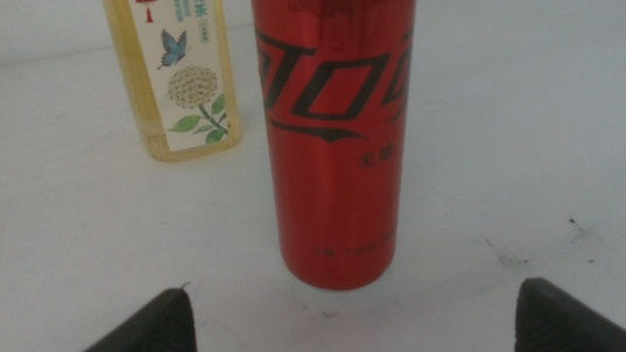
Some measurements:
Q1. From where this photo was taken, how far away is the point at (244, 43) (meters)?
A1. 0.489

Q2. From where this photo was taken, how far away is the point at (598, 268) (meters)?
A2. 0.245

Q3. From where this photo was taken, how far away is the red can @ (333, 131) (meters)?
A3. 0.187

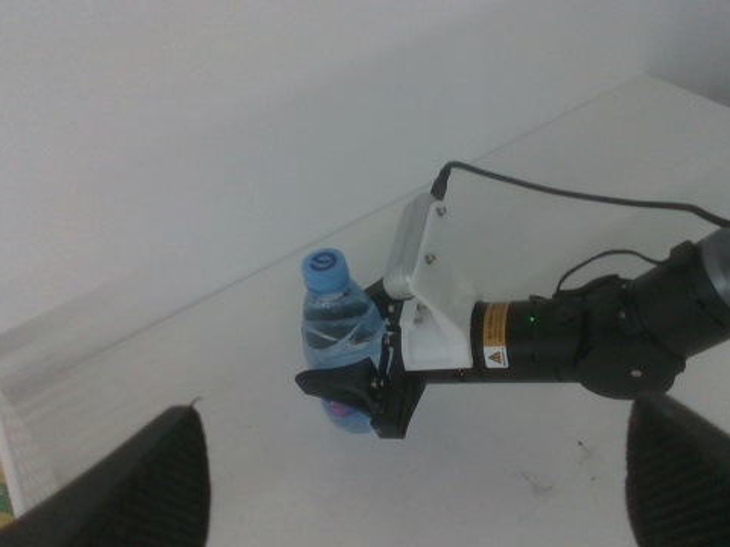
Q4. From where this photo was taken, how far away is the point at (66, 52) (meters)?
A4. 0.533

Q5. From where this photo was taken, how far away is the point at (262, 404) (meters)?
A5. 0.610

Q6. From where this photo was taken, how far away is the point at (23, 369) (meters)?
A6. 0.669

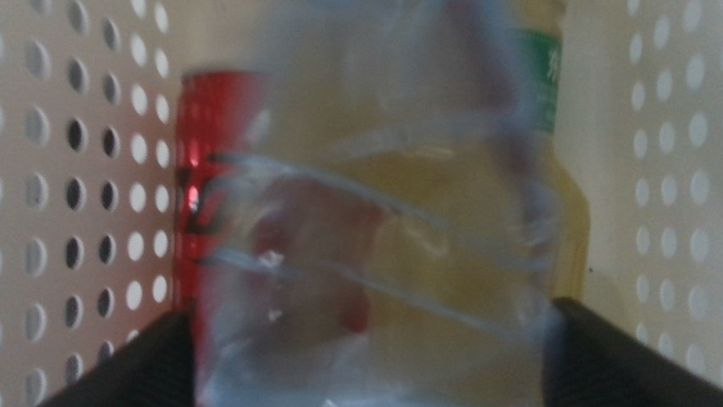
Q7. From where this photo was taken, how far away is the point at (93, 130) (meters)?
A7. 0.160

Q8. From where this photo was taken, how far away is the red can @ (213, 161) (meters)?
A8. 0.162

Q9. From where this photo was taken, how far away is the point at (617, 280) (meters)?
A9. 0.187

